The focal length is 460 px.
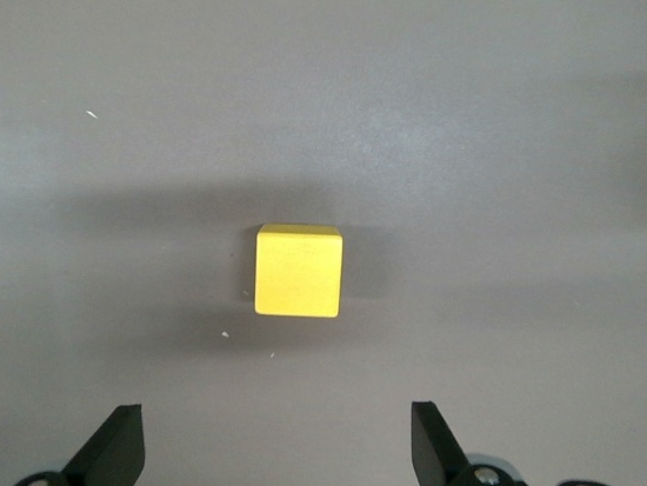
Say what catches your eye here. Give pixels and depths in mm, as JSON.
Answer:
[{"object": "block", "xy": [299, 271], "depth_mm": 265}]

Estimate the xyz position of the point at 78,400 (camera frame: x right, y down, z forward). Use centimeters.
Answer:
(-17.7, 11.4, 31.9)

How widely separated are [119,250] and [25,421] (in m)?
0.148

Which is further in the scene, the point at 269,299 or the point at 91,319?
the point at 91,319

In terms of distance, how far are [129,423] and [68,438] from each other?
24.3cm

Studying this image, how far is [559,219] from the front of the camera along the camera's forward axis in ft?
1.036

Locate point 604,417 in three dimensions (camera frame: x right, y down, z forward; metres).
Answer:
(0.206, 0.128, 0.338)

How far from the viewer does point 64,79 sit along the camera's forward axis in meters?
0.289

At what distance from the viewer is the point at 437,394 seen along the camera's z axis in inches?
13.00

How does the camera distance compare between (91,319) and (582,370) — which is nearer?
(91,319)

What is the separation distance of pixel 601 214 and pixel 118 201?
1.081ft

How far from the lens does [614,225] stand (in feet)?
1.044

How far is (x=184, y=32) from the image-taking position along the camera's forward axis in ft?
0.947

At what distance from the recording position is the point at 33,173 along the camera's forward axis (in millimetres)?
297

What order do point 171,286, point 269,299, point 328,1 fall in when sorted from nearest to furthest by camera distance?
point 269,299
point 328,1
point 171,286

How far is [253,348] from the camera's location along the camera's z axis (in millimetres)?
320

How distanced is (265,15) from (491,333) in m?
0.264

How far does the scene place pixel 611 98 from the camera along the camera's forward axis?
306 millimetres
